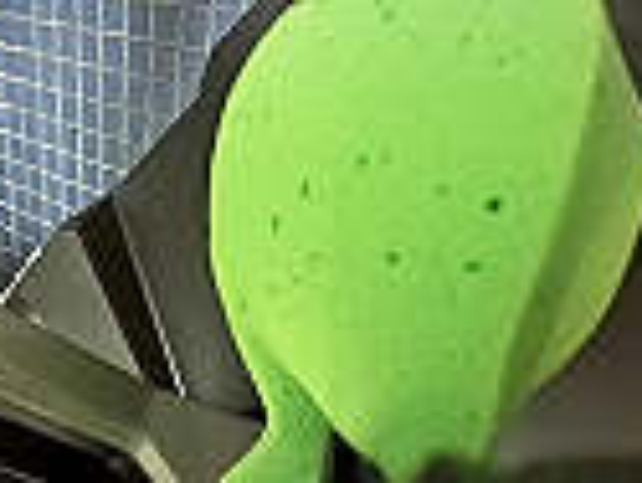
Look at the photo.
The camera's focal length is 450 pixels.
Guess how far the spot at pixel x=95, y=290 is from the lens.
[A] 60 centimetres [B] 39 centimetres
[B] 39 centimetres
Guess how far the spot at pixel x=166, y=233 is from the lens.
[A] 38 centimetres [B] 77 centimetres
[A] 38 centimetres
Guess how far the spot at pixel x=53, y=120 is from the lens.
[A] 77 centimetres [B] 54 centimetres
[A] 77 centimetres
